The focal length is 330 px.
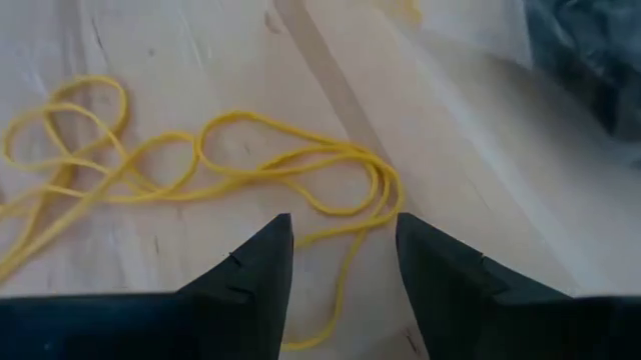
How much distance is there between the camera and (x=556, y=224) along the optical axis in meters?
0.12

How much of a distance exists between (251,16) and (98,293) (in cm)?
13.8

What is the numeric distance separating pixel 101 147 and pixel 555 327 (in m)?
0.15

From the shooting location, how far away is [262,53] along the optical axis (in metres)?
0.15

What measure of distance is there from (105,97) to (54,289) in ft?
0.27

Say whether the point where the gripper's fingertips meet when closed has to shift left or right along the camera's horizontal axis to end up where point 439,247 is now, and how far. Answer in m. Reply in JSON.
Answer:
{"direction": "right", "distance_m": 0.019}

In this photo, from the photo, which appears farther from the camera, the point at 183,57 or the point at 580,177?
the point at 183,57

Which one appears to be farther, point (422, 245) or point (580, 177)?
point (580, 177)

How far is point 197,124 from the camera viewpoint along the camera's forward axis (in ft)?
0.45

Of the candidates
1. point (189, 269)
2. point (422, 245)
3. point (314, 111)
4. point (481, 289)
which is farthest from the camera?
point (314, 111)

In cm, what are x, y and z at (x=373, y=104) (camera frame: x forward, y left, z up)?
(14.0, -2.3, 3.2)

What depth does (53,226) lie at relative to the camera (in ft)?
0.39

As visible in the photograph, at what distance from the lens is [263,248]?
0.258ft

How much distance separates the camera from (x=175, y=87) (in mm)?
145

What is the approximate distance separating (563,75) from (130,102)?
0.17m

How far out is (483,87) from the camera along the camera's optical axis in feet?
0.47

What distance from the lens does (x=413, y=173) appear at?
126mm

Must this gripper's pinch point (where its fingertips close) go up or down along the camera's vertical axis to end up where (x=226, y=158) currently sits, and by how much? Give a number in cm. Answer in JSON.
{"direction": "up", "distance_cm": 2.7}

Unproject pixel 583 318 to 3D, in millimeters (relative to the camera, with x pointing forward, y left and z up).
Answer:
(42, -34, -18)

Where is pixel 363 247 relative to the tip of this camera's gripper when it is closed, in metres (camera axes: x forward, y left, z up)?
(0.005, -0.005, -0.006)

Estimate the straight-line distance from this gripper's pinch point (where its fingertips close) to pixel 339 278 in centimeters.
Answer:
1.6

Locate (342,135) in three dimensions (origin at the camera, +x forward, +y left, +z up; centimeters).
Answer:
(13.4, -0.9, 1.8)

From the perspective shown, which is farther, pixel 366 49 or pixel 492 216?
pixel 366 49

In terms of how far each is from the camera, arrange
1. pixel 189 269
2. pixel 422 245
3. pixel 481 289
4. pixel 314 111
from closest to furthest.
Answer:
1. pixel 481 289
2. pixel 422 245
3. pixel 189 269
4. pixel 314 111

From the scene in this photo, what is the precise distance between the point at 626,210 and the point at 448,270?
9.5 cm

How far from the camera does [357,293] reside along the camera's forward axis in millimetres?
108

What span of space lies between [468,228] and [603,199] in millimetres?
53
